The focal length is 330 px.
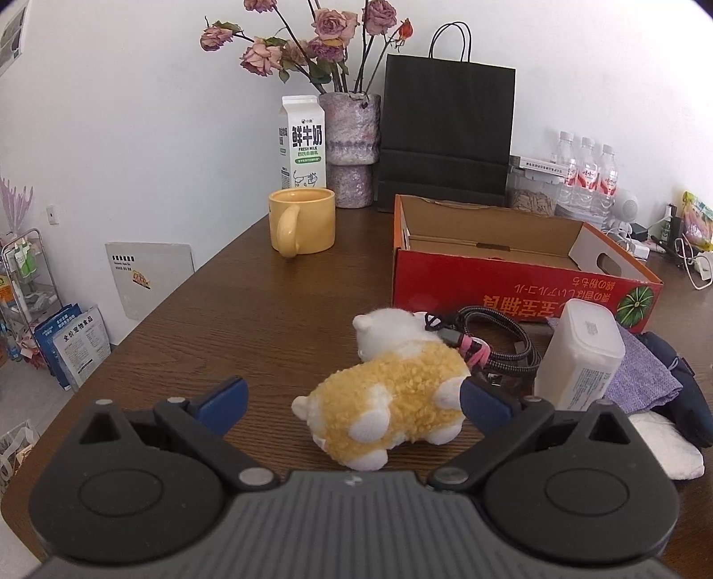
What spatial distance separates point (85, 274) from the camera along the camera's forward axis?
105.1cm

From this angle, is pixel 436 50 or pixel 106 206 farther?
pixel 106 206

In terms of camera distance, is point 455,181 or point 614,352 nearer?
point 614,352

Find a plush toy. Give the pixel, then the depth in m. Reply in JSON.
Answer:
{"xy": [392, 401], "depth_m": 0.171}

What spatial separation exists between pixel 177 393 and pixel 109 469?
0.663ft

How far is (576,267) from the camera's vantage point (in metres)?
0.46

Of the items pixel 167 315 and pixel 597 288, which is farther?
pixel 167 315

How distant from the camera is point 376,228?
1.842 ft

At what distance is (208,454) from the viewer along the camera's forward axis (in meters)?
0.06

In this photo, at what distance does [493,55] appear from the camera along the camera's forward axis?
538 mm

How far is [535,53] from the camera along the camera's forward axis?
0.51 m

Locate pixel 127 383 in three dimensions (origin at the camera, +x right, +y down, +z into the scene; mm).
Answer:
(-192, 73, 228)

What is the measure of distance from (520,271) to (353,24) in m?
0.48

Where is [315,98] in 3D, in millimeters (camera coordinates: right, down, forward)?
(-76, -383, 554)

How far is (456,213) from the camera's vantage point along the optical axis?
481 mm

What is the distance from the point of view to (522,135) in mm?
617

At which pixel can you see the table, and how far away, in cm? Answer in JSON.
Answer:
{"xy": [250, 312], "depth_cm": 33.0}

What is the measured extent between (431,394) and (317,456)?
0.08 metres

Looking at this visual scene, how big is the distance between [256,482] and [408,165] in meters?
0.63
